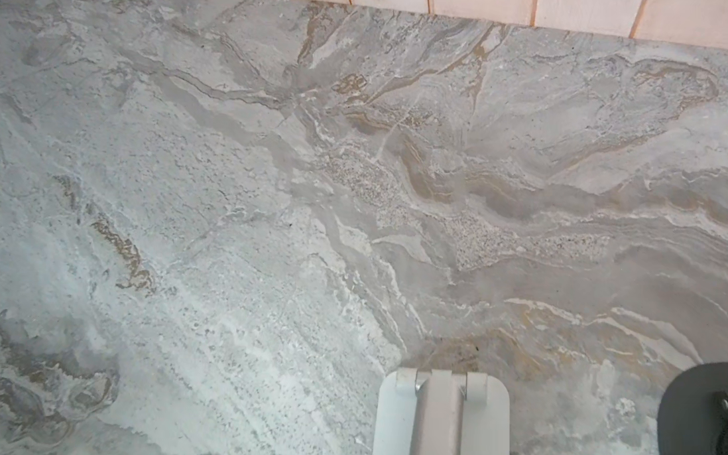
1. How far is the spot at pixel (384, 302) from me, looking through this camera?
Depth: 0.257 m.
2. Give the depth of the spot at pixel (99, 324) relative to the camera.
Depth: 0.296 m.
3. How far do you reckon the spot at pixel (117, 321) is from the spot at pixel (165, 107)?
It comes to 0.149 m.
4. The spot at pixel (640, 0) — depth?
Its depth is about 0.264 m.
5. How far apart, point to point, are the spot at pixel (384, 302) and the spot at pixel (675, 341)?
Roughly 0.158 m in a straight line.
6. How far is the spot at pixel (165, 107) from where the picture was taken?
That's 0.356 m.
